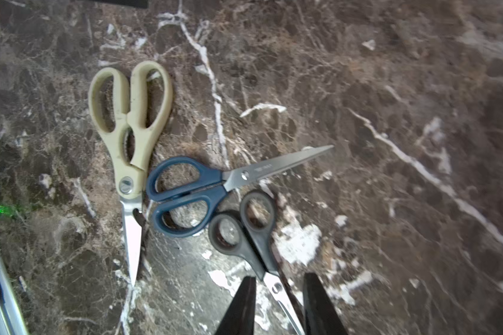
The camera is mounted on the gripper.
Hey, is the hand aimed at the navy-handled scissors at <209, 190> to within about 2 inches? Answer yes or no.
No.
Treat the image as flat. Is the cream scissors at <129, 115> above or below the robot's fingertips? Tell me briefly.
In the image, the cream scissors at <129, 115> is above the robot's fingertips.
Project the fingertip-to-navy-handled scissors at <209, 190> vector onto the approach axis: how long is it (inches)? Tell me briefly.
3.6 inches or so.
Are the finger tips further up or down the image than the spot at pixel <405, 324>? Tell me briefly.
The finger tips are further up in the image.
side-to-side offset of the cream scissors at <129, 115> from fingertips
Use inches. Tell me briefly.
Close to 5.7 inches left.
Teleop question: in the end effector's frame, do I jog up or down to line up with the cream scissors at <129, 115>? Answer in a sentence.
You'd move up.
